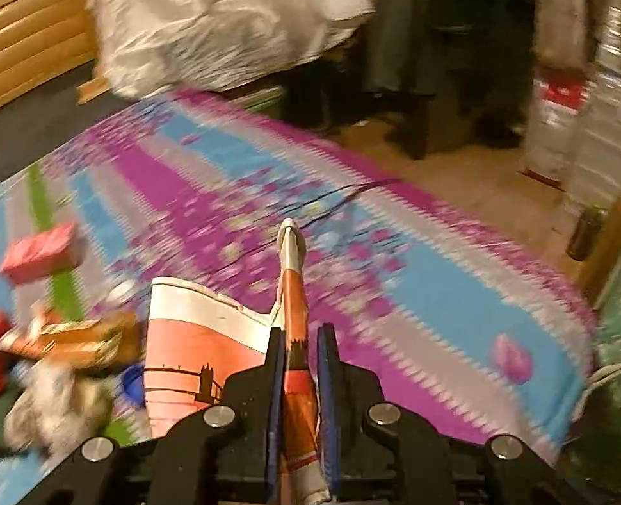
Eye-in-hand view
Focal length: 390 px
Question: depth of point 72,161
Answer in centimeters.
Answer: 71.6 centimeters

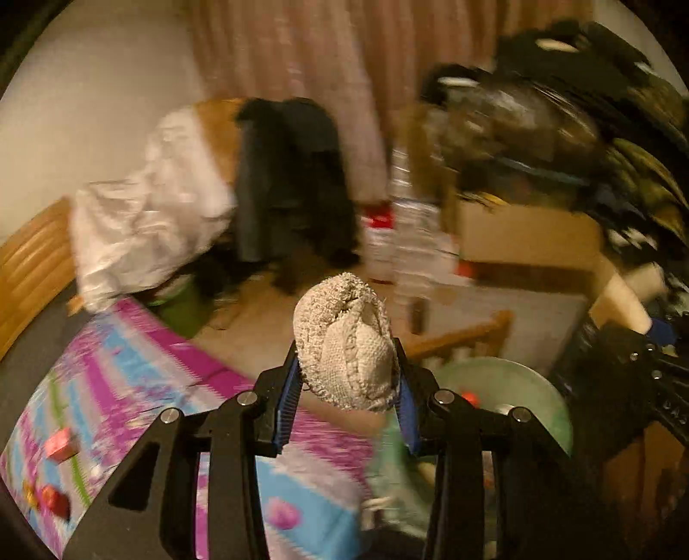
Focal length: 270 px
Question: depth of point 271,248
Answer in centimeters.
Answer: 114.6 centimeters

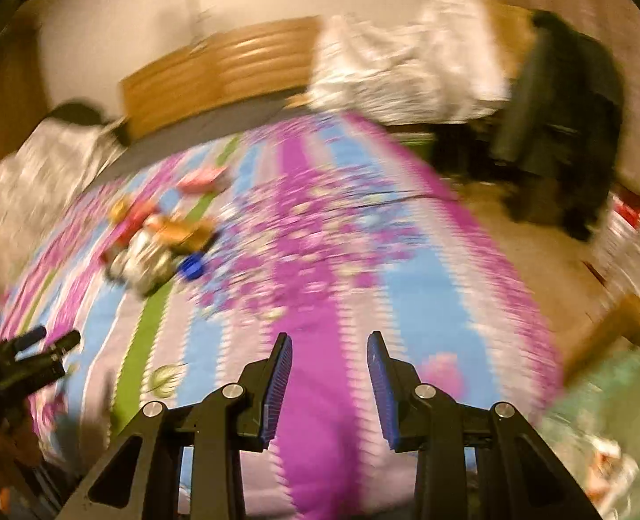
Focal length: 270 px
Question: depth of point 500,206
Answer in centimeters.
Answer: 118.2 centimeters

